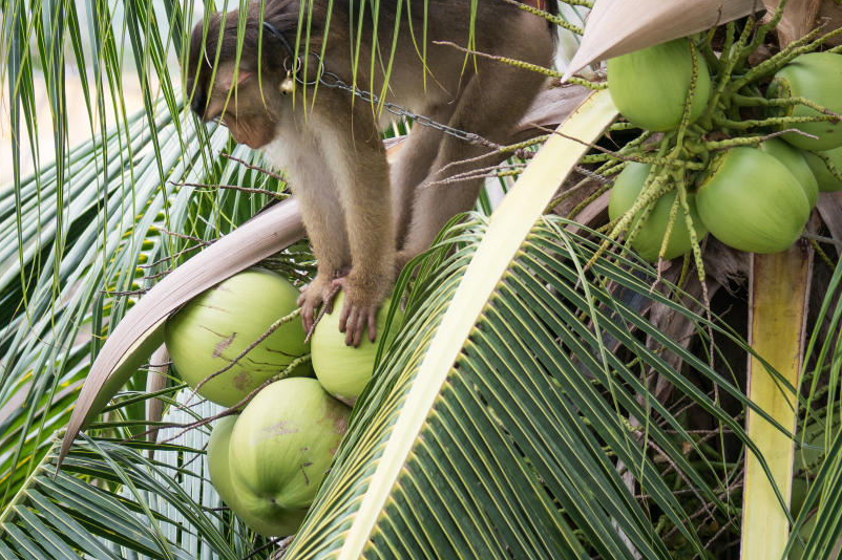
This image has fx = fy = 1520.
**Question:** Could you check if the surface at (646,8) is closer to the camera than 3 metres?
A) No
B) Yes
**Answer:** B

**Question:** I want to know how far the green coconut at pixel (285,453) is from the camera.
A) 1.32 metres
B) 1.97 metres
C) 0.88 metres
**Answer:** B

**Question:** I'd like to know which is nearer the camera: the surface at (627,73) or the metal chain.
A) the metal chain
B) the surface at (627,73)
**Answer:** B

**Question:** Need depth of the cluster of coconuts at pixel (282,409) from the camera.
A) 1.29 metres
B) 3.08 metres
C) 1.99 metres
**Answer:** C

